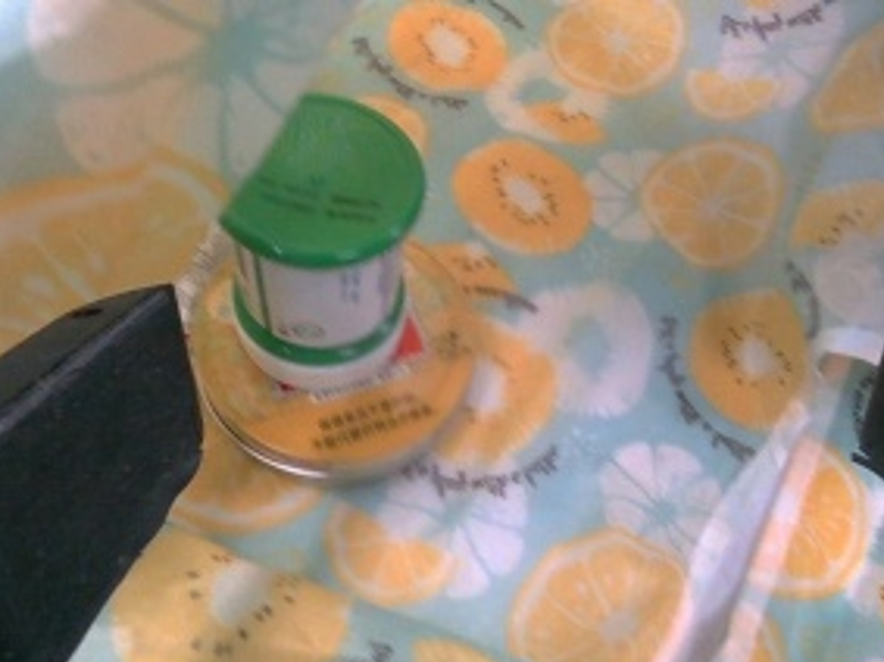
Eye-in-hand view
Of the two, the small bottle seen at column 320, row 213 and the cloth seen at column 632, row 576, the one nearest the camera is the small bottle.
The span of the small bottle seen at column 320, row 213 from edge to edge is 3.1 cm.
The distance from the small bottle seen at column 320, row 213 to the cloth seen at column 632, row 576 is 11.7 cm.
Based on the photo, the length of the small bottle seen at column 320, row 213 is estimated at 6.3 cm.
